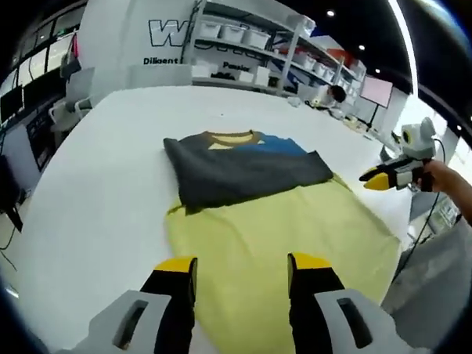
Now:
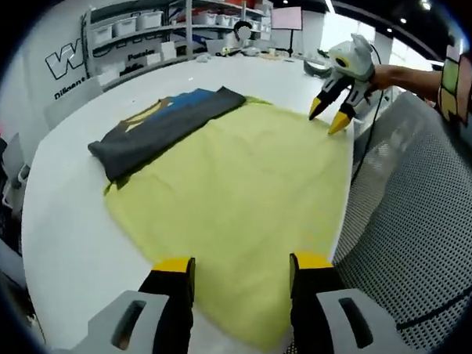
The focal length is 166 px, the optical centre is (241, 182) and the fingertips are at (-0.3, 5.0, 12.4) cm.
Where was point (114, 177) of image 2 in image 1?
[187, 201]
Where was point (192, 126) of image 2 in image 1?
[282, 186]
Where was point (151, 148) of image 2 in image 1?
[237, 190]
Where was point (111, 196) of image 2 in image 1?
[176, 219]
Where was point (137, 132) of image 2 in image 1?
[224, 159]
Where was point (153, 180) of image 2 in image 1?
[229, 228]
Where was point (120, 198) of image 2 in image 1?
[186, 227]
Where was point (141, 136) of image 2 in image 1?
[228, 167]
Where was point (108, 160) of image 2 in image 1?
[186, 175]
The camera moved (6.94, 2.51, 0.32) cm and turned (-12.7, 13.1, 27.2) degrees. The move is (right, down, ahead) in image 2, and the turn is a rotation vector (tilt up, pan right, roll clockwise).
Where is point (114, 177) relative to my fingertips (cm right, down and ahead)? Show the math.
In image 1: (187, 201)
Lens distortion: too large to triangulate
Depth by eye: about 16.7 cm
Right of the camera: about -16.2 cm
Down from the camera: about -0.6 cm
Offset = (right, down, depth) - fingertips = (-16.2, -0.6, 16.7) - (-0.3, 5.0, 12.4) = (-15.9, -5.6, 4.3) cm
If I closed now, would that point be between the fingertips? no
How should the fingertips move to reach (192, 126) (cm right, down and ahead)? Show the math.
In image 1: (282, 186)
Lens distortion: too large to triangulate
Depth by eye: about 25.9 cm
Right of the camera: about -8.1 cm
Down from the camera: about -9.3 cm
Offset = (right, down, depth) - fingertips = (-8.1, -9.3, 25.9) - (-0.3, 5.0, 12.4) = (-7.8, -14.3, 13.5) cm
If I closed now, would that point be between the fingertips? no
